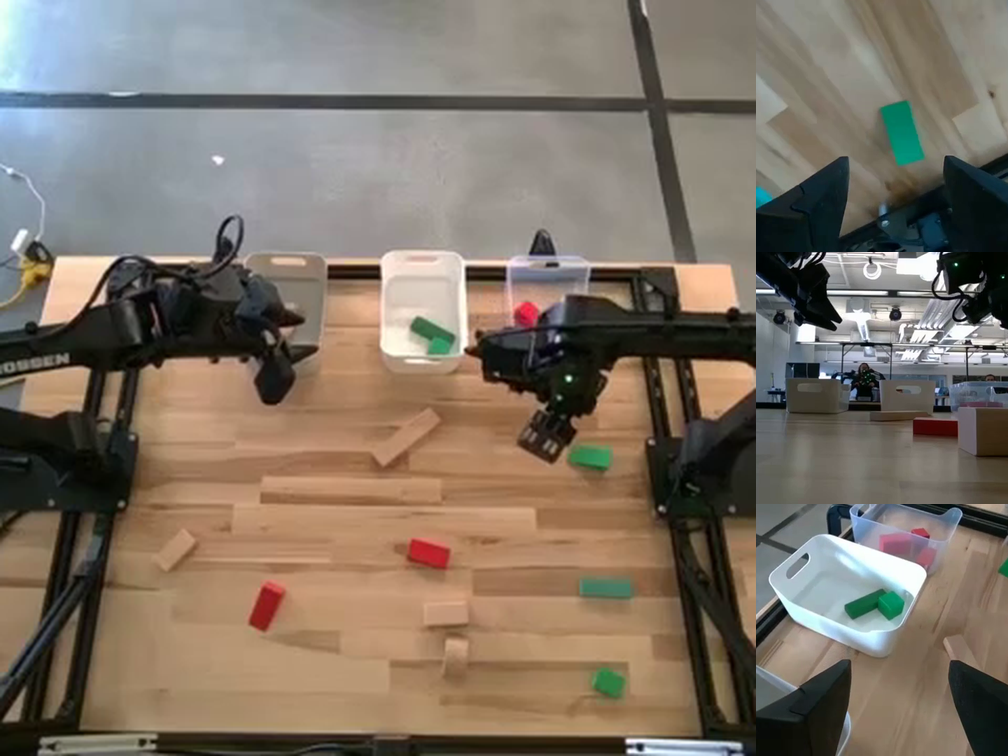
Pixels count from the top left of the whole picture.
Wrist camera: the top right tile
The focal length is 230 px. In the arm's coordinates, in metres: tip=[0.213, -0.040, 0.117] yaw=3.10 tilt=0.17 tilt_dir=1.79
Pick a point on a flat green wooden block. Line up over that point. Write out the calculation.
Flat green wooden block: pixel (902, 132)
Going straight down, the gripper lands at: (882, 78)
Error right in the picture ≈ 0.023 m
Error up in the picture ≈ -0.062 m
Picture right, in the arm's axes = (cos(yaw), sin(yaw)) = (cos(3.10), sin(3.10)) = (-0.999, 0.042)
Picture up, in the arm's axes = (-sin(yaw), cos(yaw)) = (-0.042, -0.999)
Move = error right × picture right + error up × picture up = 0.023 × (-0.999, 0.042) + (-0.062) × (-0.042, -0.999) = (-0.020, 0.063) m
New position = tip + move = (0.213, -0.040) + (-0.020, 0.063) = (0.193, 0.023) m
Length of the move = √((-0.020)² + 0.063²) = 0.066 m
Lined up before moving (within 0.02 m)? 0.066 ≥ 0.02, so no
